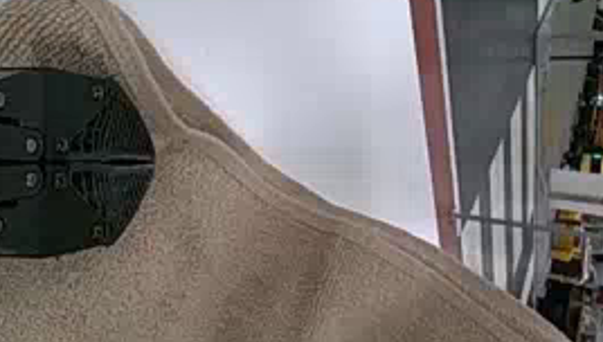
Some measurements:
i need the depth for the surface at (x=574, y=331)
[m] It's about 7.921m away.
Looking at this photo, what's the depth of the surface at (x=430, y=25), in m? It's about 2.629m away.
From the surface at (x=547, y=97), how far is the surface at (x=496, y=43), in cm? I'd say 284.0cm.
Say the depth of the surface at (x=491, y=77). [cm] The camera is 378.9cm from the surface at (x=491, y=77).
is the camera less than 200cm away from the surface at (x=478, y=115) No
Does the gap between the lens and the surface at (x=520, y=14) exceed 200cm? Yes
